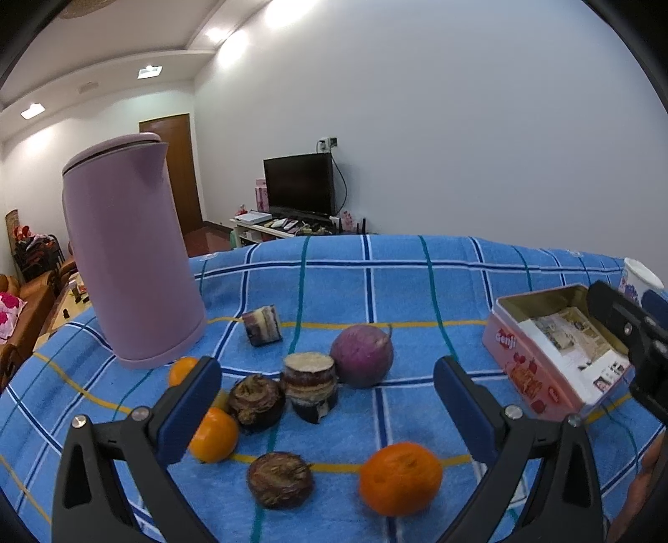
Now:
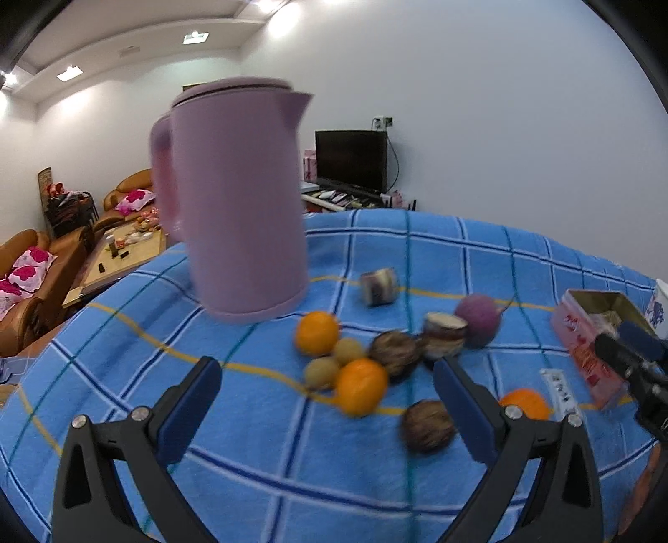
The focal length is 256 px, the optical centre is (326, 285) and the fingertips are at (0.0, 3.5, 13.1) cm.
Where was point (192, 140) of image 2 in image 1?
[76, 206]
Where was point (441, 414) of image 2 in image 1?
[283, 470]
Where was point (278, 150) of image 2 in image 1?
[144, 206]
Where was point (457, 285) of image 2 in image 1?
[359, 313]
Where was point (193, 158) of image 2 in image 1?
[78, 222]
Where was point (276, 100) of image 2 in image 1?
[131, 161]
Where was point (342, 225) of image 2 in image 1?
[238, 263]
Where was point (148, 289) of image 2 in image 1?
[75, 339]
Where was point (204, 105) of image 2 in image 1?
[81, 172]
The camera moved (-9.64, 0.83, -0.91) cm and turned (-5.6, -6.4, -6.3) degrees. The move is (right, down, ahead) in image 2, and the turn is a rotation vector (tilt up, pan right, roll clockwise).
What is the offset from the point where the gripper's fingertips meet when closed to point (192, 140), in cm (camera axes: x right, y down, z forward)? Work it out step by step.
Same point in image 1: (76, 206)
Lens distortion: too large to triangulate
Depth by eye ≈ 16.2 cm
Right of the camera ≈ -10.9 cm
Down from the camera ≈ -11.8 cm
From the fingertips = (right, down, depth) − fingertips = (-10.9, -11.8, 16.2) − (0.0, 3.5, 13.1) = (-10.9, -15.3, 3.1) cm
Between the fingers? no
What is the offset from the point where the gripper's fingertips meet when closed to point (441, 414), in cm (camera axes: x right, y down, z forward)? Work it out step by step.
Same point in image 1: (283, 470)
Lens distortion: too large to triangulate
Depth by eye ≈ 13.8 cm
Right of the camera ≈ 7.4 cm
Down from the camera ≈ 8.3 cm
From the fingertips = (right, down, depth) − fingertips = (7.4, 8.3, 13.8) − (0.0, 3.5, 13.1) = (7.4, 4.8, 0.7) cm
Between the fingers? no
